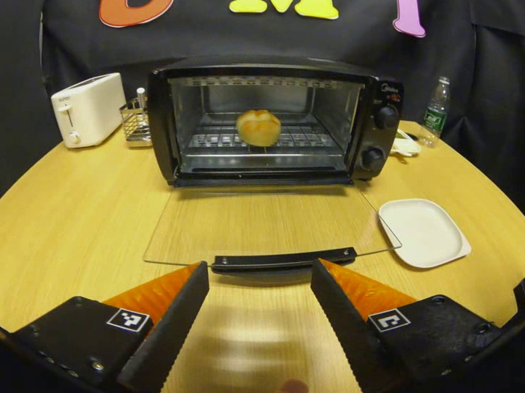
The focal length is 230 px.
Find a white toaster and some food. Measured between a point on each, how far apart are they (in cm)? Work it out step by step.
White toaster: at (87, 102), depth ~ 37.4 cm
Food: at (258, 125), depth ~ 34.4 cm
Gap in the image plane ~ 37.9 cm
Depth gap = 37.4 - 34.4 = 3.0 cm
Straight-line distance = sqrt(gap in the image plane**2 + depth gap**2) = sqrt(37.9**2 + 3.0**2) = 38.0 cm
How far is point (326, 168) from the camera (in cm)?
34.2
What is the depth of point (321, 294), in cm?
11.8
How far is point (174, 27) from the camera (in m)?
0.530
